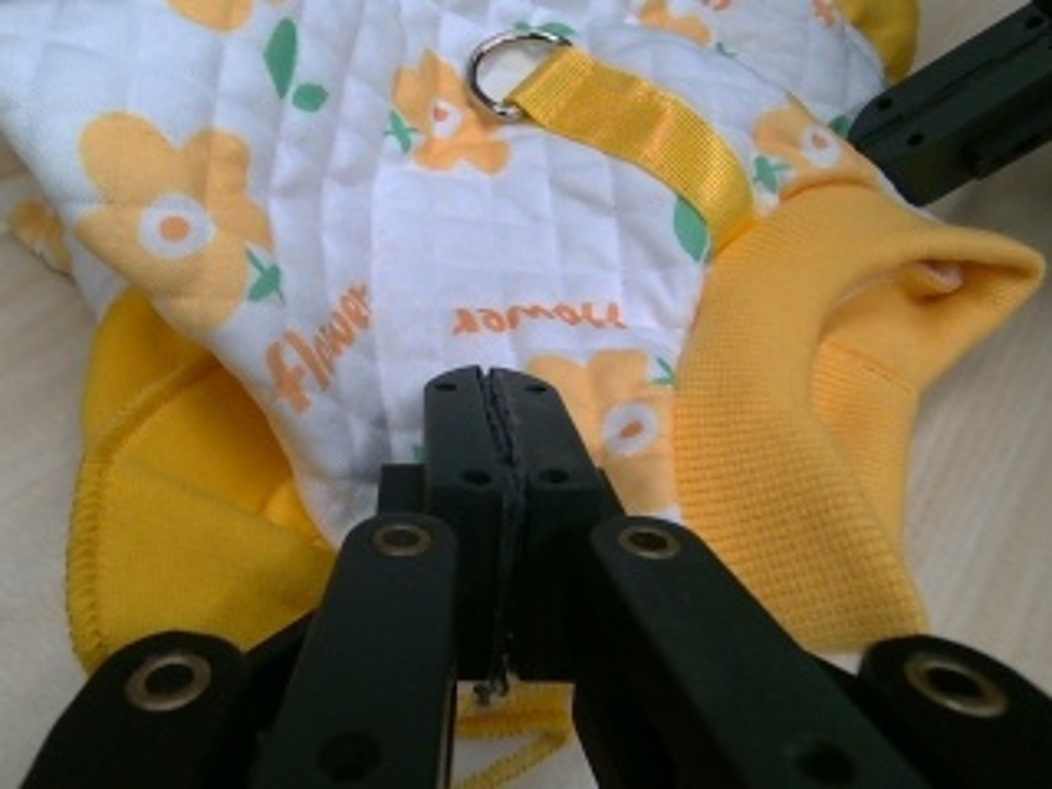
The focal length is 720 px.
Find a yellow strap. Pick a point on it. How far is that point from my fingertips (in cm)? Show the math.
Where the fingertips would meet: pixel (485, 442), depth ≈ 11.4 cm
Yellow strap: pixel (586, 100), depth ≈ 14.0 cm
Forward = object depth - fingertip depth = 14.0 - 11.4 = 2.6 cm
Right of the fingertips ≈ 2.2 cm
Down from the fingertips ≈ -6.6 cm
Distance = √(forward² + right² + down²) = √(2.6² + 2.2² + (-6.6)²) = 7.4 cm
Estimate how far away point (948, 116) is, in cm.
14.9
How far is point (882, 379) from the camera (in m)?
0.12
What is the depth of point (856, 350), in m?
0.12
